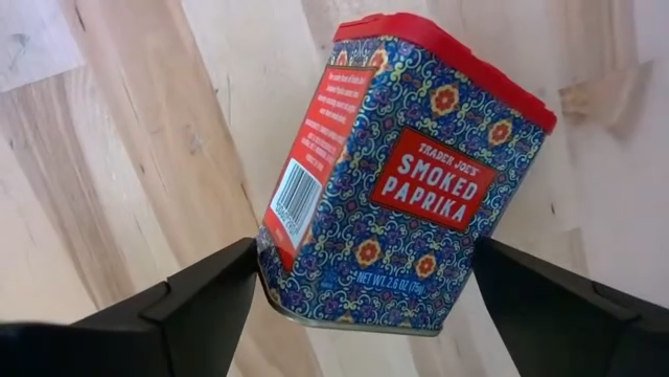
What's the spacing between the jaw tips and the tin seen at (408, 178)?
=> About 3.2 centimetres
